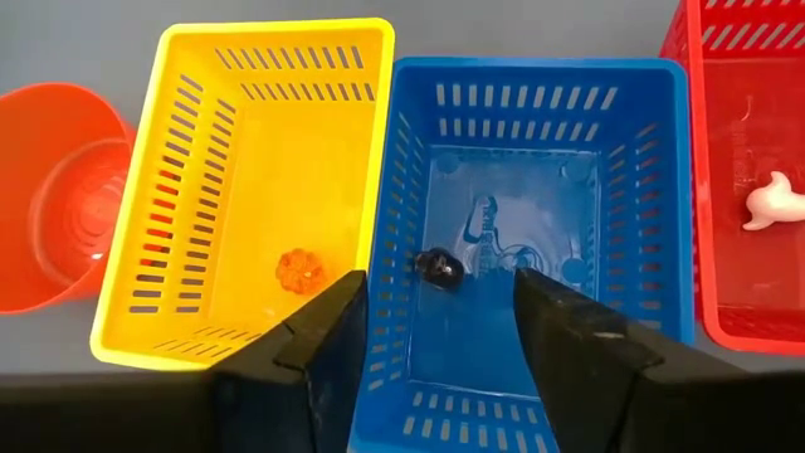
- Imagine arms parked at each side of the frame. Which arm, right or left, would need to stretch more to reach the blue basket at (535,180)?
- left
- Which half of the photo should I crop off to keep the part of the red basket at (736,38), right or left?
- left
